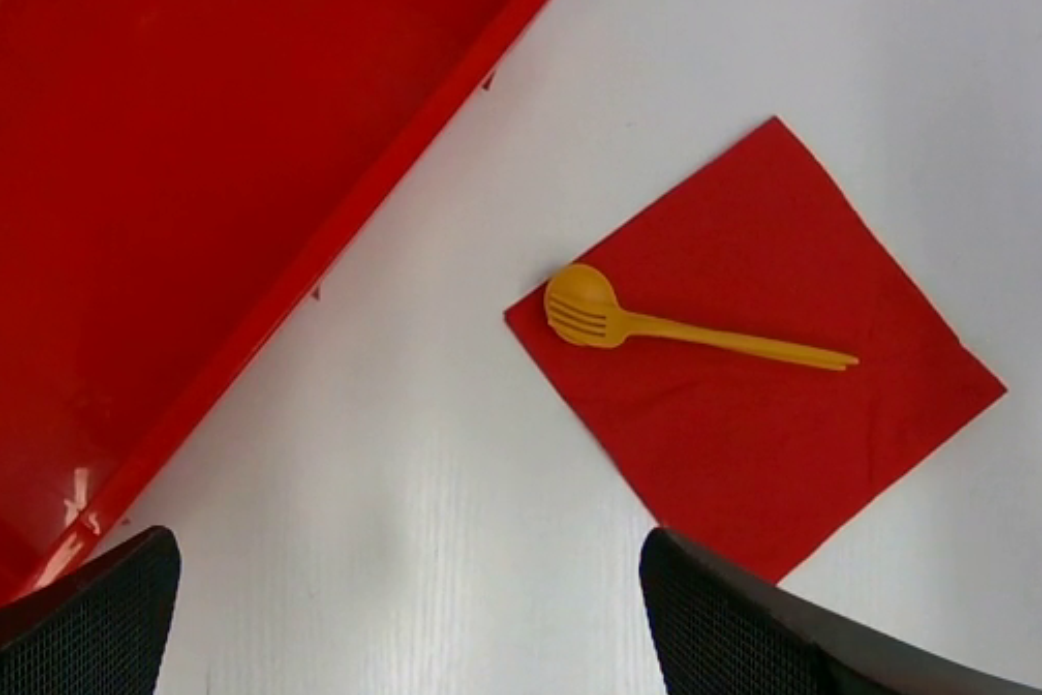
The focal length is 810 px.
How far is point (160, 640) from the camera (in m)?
0.137
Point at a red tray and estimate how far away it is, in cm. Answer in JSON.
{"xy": [63, 172], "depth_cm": 40.5}
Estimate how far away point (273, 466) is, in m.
0.410
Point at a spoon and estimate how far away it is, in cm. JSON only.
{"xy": [581, 309], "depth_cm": 42.1}
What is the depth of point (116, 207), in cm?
40.7
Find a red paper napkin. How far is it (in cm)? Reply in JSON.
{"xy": [751, 454], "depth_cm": 43.5}
